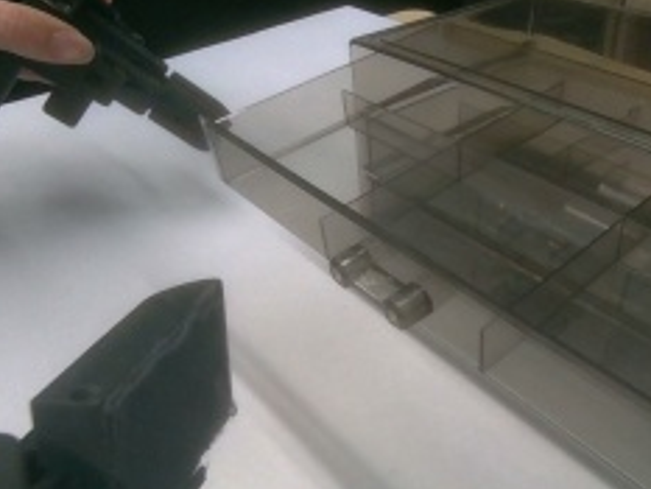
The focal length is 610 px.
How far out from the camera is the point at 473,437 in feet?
0.738

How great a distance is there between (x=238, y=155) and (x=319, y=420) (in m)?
0.109

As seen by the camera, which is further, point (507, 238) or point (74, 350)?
point (74, 350)

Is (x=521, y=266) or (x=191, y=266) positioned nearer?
(x=521, y=266)

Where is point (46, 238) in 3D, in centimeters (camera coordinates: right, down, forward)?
(-15.7, -0.3, 36.6)

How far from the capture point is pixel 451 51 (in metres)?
0.301

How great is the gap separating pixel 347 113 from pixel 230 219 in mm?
109

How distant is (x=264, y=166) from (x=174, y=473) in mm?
160

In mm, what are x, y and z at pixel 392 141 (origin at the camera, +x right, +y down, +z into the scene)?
(32, -49, 288)

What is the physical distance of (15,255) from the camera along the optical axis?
35.5 centimetres

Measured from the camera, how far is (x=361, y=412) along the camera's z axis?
24.2cm

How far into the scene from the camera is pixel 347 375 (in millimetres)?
258

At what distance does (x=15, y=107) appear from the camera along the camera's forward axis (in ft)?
1.708

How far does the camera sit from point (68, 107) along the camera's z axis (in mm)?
344

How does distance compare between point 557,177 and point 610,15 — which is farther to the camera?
point 610,15

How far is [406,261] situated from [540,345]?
0.046m

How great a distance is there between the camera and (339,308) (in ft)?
0.960
